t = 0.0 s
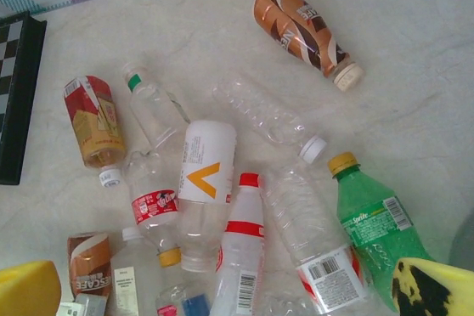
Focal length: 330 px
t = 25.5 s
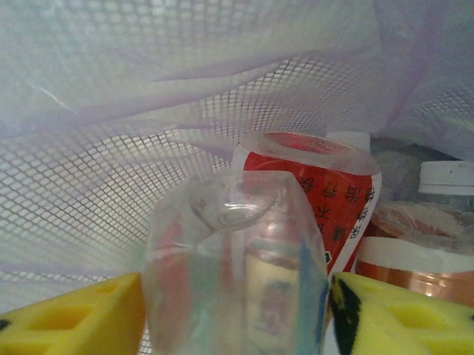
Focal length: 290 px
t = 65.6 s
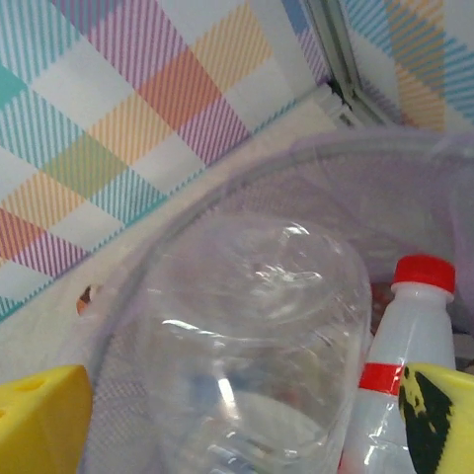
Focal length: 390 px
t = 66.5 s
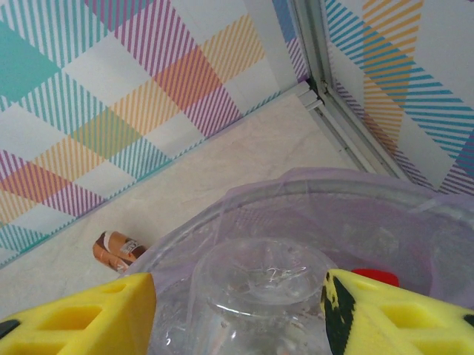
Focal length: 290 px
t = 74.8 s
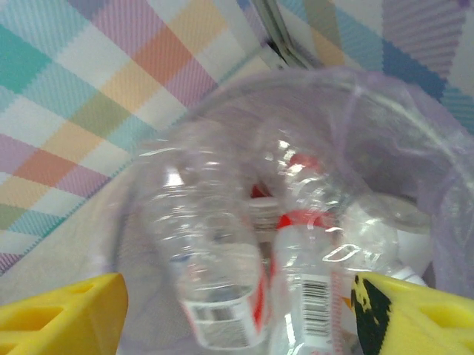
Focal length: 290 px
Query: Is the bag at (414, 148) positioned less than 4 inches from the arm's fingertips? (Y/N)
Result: N
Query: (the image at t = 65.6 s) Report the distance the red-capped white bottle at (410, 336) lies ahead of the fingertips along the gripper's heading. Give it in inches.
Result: approximately 2.9 inches
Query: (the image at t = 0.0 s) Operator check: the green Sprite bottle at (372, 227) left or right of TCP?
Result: right
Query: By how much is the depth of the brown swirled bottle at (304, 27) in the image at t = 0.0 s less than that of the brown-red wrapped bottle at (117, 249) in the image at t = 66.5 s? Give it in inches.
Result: 3.6 inches
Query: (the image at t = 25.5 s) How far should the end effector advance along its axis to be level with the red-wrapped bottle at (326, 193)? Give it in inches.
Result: approximately 1.3 inches
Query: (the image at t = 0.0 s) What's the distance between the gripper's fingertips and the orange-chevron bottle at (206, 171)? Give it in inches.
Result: approximately 12.1 inches
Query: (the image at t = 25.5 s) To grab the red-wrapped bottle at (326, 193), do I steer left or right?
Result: right
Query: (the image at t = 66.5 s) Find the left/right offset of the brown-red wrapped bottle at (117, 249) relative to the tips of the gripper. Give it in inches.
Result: 7.7 inches to the left
